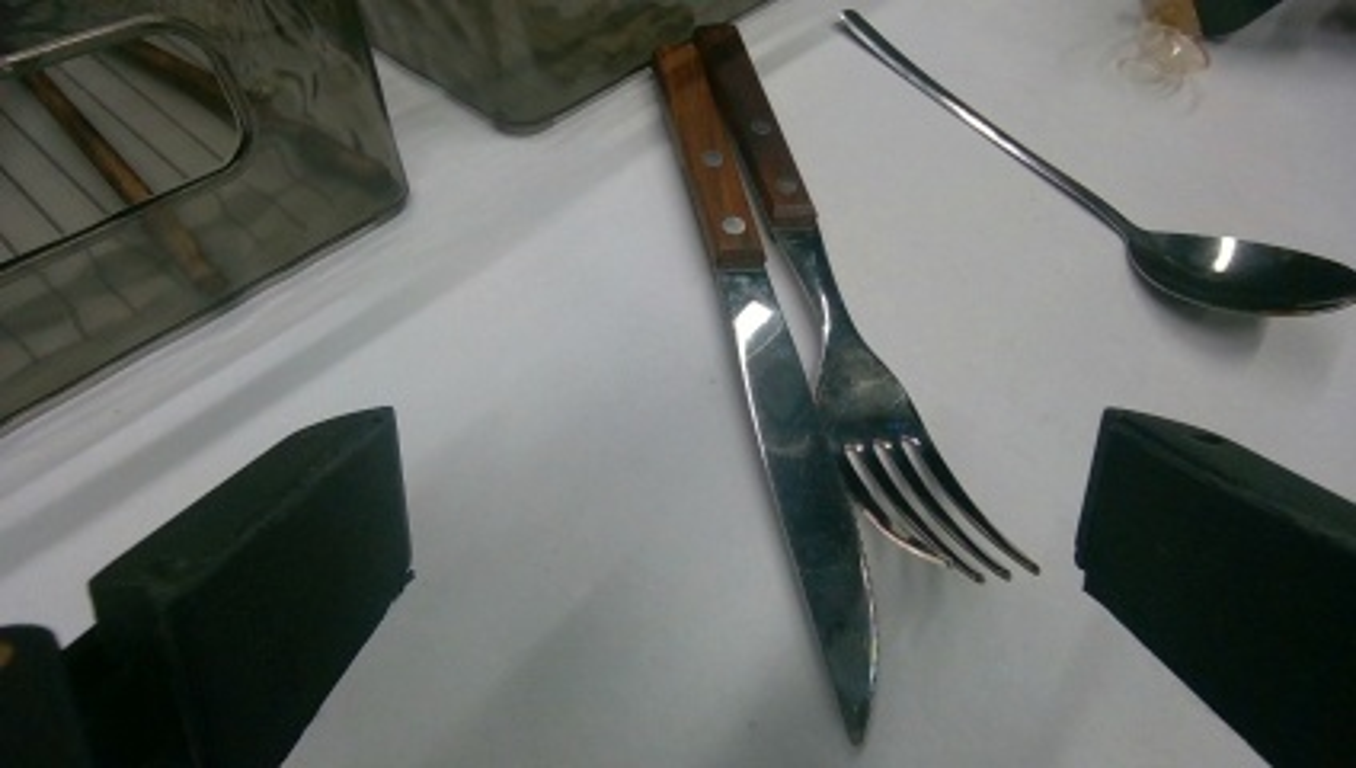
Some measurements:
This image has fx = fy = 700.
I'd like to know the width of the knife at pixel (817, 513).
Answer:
Close to 0.5 inches.
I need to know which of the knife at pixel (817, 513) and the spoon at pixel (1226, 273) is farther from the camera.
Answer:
My answer is the spoon.
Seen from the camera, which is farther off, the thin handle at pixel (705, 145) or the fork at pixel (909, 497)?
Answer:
The thin handle sits farther back.
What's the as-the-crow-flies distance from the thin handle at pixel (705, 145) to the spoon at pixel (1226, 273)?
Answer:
Best guess: 5.5 inches.
